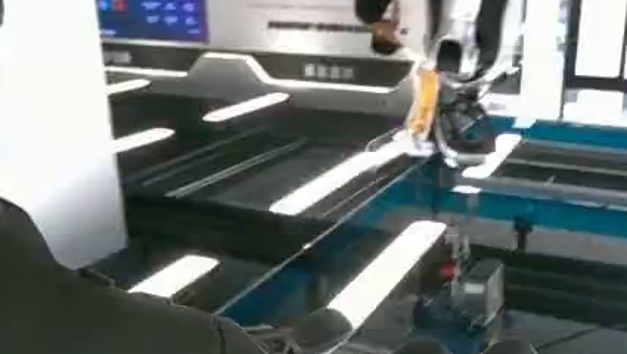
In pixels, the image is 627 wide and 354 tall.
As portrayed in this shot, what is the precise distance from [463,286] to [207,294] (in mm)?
1681

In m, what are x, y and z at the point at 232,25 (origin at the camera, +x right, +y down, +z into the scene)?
(-0.990, -1.932, 8.512)

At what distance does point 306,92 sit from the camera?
8185 mm

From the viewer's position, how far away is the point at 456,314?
2.137 meters

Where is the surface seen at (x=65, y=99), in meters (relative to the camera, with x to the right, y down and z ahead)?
(-1.296, -0.411, 3.690)

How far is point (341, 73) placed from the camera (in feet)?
25.743

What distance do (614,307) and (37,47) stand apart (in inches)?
129.96

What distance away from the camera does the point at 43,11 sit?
348.1cm

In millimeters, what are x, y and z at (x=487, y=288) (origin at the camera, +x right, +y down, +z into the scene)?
(585, 375, 2076)

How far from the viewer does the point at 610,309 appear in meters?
3.252

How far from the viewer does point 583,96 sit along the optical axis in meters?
7.406

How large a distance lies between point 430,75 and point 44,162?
7.965 ft

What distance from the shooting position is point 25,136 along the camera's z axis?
11.474 ft

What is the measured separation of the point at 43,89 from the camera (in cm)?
355.2

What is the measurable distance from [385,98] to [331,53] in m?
0.880

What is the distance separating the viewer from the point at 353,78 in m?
7.789
